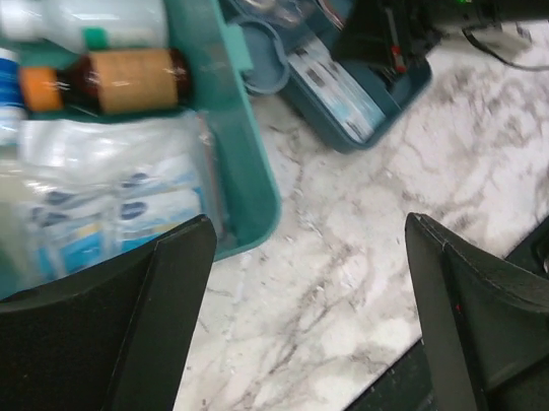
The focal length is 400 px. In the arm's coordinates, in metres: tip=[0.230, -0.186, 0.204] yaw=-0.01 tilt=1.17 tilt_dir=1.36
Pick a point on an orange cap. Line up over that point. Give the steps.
Orange cap: at (39, 88)
Spot straight below the gripper: (231, 246)
Error right in the image ≈ -0.124 m
Error up in the image ≈ 0.096 m
Image right, in the arm's axes = (cos(yaw), sin(yaw)) = (cos(-0.01), sin(-0.01)) = (1.000, -0.010)
Image up, in the arm's axes = (-sin(yaw), cos(yaw)) = (0.010, 1.000)
Move = error right × image right + error up × image up = -0.124 × (1.000, -0.010) + 0.096 × (0.010, 1.000) = (-0.123, 0.097) m
Target = tip + move = (0.230, -0.186) + (-0.123, 0.097) = (0.107, -0.089) m
Length of the move = √((-0.123)² + 0.097²) = 0.157 m
Lined up to begin with (within 0.02 m)? 0.157 ≥ 0.02, so no
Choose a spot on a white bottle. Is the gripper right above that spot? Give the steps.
White bottle: at (82, 17)
Spot straight below the gripper: (231, 246)
Error right in the image ≈ -0.105 m
Error up in the image ≈ 0.147 m
Image right, in the arm's axes = (cos(yaw), sin(yaw)) = (cos(-0.01), sin(-0.01)) = (1.000, -0.010)
Image up, in the arm's axes = (-sin(yaw), cos(yaw)) = (0.010, 1.000)
Move = error right × image right + error up × image up = -0.105 × (1.000, -0.010) + 0.147 × (0.010, 1.000) = (-0.104, 0.148) m
Target = tip + move = (0.230, -0.186) + (-0.104, 0.148) = (0.126, -0.038) m
Length of the move = √((-0.104)² + 0.148²) = 0.181 m
Lined up (within 0.02 m)? 0.181 ≥ 0.02, so no
